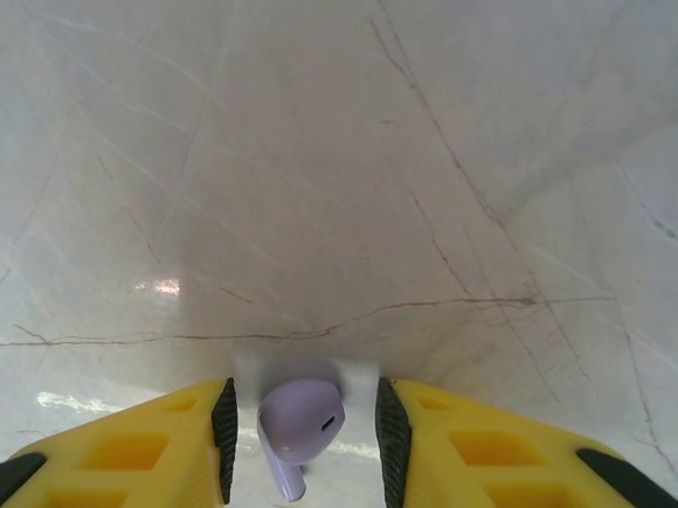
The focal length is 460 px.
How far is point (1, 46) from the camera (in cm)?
7.4
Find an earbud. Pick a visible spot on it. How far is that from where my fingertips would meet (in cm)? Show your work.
Where the fingertips would meet: pixel (305, 403), depth ≈ 9.3 cm
Earbud: pixel (302, 415), depth ≈ 8.6 cm
Forward = object depth - fingertip depth = 8.6 - 9.3 = -0.7 cm
Right of the fingertips ≈ -0.1 cm
Down from the fingertips ≈ 0.0 cm
Distance = √(forward² + right² + down²) = √((-0.7)² + (-0.1)² + 0.0²) = 0.7 cm
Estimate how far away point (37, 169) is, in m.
0.082
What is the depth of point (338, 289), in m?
0.084
